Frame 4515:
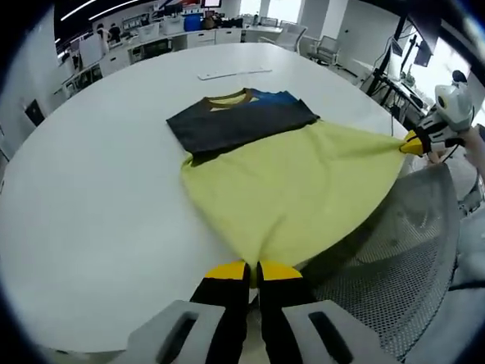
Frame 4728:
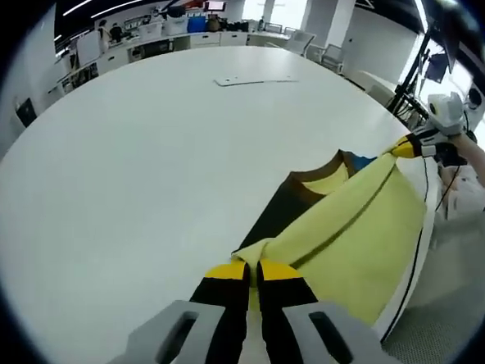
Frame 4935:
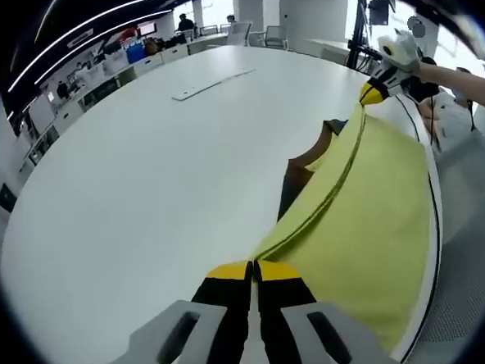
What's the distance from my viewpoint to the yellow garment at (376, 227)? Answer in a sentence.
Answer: From the look of it, the yellow garment at (376, 227) is 136 millimetres from the camera.
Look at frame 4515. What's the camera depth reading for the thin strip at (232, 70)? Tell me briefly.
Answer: The thin strip at (232, 70) sits 552 millimetres from the camera.
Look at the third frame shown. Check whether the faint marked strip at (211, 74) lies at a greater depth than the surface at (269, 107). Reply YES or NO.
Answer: YES
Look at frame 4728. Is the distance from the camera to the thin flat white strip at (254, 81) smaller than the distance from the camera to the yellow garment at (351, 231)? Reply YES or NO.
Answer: NO
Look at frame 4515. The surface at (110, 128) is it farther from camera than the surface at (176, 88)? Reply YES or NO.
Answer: NO
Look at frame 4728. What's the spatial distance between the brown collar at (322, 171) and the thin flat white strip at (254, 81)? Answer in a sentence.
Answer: Measured in 3D, the distance from the brown collar at (322, 171) to the thin flat white strip at (254, 81) is 336 millimetres.
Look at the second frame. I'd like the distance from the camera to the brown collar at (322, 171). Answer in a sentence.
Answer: The camera is separated from the brown collar at (322, 171) by 234 millimetres.
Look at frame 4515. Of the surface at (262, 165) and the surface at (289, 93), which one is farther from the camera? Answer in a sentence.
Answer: Checking the surface at (289, 93) against the surface at (262, 165), the farther from the camera turns out to be the surface at (289, 93).
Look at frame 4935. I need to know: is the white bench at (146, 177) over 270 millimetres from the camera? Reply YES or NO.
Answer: NO
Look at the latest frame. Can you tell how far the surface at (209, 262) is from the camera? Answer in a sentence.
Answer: Relative to the camera, the surface at (209, 262) sits at a depth of 144 millimetres.
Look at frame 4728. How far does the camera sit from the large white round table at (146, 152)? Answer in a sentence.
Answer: Relative to the camera, the large white round table at (146, 152) sits at a depth of 226 millimetres.
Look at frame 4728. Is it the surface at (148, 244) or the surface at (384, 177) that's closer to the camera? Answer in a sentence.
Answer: In the depth comparison of the surface at (148, 244) and the surface at (384, 177), the closer one is the surface at (148, 244).
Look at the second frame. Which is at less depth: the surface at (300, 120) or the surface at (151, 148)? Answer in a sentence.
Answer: Of the surface at (151, 148) and the surface at (300, 120), the one nearer the lens is the surface at (151, 148).
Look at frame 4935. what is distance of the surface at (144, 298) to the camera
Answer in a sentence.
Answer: Along the camera's viewing axis, the surface at (144, 298) is 119 millimetres out.
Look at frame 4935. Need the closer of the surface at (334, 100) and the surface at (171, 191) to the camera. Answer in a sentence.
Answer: Between the surface at (334, 100) and the surface at (171, 191), the one more in the foreground is the surface at (171, 191).
